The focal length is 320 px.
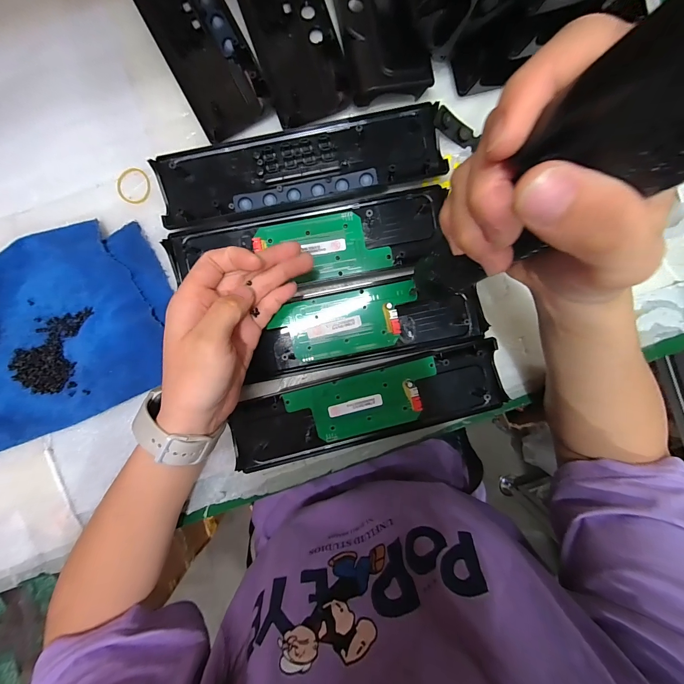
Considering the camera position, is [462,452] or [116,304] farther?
[462,452]

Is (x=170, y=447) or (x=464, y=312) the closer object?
(x=170, y=447)

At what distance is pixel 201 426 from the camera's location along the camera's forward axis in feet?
0.725

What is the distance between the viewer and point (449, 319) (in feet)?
0.969

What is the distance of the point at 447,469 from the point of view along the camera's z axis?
15.73 inches

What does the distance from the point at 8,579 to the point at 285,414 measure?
311 millimetres

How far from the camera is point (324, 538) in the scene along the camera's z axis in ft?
0.930

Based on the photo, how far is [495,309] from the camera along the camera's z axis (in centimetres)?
30.0

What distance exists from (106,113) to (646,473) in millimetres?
530

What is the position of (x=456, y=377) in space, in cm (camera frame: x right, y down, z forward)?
(10.5, 3.3, 29.8)

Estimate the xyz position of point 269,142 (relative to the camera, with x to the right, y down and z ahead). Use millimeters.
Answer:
(-64, -176, 287)

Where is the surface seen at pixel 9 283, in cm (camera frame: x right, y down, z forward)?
(-29.3, -5.2, 28.6)

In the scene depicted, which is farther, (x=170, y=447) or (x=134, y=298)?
(x=134, y=298)

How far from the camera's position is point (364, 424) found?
0.294 m

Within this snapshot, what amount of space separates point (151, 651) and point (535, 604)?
0.892 ft

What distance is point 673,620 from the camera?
0.173 m

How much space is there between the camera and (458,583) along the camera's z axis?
0.693ft

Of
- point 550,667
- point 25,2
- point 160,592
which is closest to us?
point 550,667

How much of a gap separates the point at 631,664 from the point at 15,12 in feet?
2.109

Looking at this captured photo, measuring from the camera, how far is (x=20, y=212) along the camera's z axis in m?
0.300

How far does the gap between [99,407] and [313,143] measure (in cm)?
30.6

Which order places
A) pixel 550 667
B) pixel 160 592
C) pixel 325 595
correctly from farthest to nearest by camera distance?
pixel 160 592 > pixel 325 595 > pixel 550 667

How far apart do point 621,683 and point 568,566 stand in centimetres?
8.1
